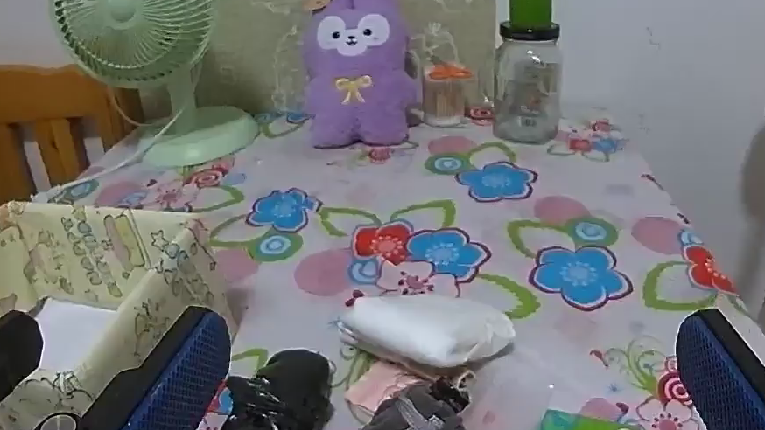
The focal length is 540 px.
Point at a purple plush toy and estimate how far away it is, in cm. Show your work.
Pixel: (361, 91)
Edge pixels: (306, 67), (404, 61)
Span in the image = √((404 - 306)² + (67 - 61)²) = 98 px
Actual span ≈ 12.4 cm
Distance from the camera = focal length × actual span / span in the image = 540 × 12.4 / 98 = 68.3 cm
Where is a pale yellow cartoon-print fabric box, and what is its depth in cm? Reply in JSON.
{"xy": [16, 260], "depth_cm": 31.6}
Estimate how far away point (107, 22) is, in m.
0.485
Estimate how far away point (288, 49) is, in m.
0.748
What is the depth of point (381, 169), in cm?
59.6
